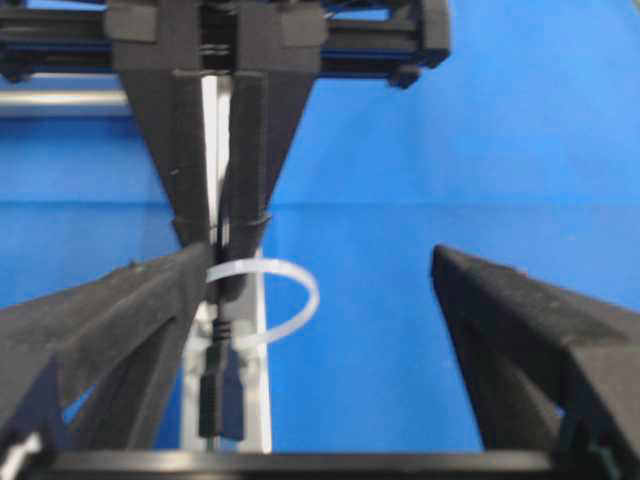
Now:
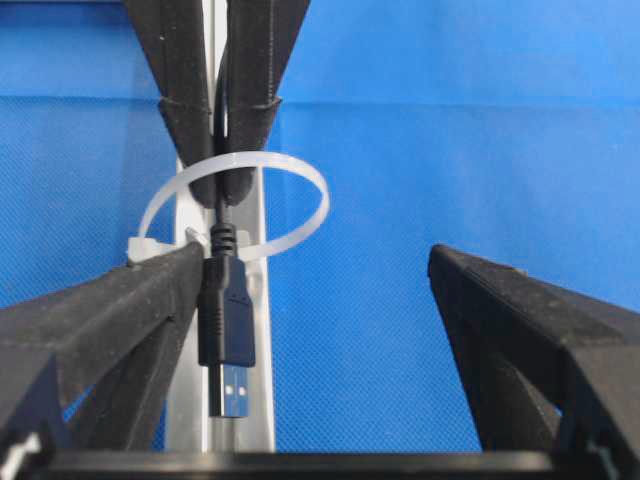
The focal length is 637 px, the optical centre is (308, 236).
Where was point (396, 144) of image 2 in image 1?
[377, 239]
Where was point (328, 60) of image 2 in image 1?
[317, 166]
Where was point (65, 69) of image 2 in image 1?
[88, 176]
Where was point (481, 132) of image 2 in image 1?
[452, 227]
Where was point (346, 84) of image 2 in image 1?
[333, 187]
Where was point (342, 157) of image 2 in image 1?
[329, 250]
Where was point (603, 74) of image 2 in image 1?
[561, 175]
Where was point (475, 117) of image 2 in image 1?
[447, 214]
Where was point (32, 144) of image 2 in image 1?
[57, 241]
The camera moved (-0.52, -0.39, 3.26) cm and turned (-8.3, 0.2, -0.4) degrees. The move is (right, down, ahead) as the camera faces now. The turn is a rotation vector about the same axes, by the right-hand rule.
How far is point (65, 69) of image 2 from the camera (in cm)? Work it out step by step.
Same point in image 1: (88, 176)
Lens distortion: small
Without the rotation = (88, 176) rotated by (8.3, -0.2, 0.4) degrees = (81, 79)
Parallax in x = 81 − 65 = 16 px
Pixels from centre = 81 − 308 = -227 px
Depth = (focal length × move right − pixels from centre × move ahead) / parallax = (637 × (-0.52) − (-227) × 3.26) / 16 = (-331.24 − (-740.02)) / 16 = 408.78 / 16 = 25.5 cm
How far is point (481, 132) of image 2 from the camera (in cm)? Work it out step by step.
Same point in image 1: (452, 227)
Lens distortion: small
Without the rotation = (452, 227) rotated by (8.3, -0.2, 0.4) degrees = (452, 135)
Parallax in x = 452 − 481 = -29 px
Pixels from centre = 452 − 308 = 144 px
Depth = (focal length × move right − pixels from centre × move ahead) / parallax = (637 × (-0.52) − 144 × 3.26) / (-29) = (-331.24 − 469.44) / (-29) = -800.68 / (-29) = 27.6 cm
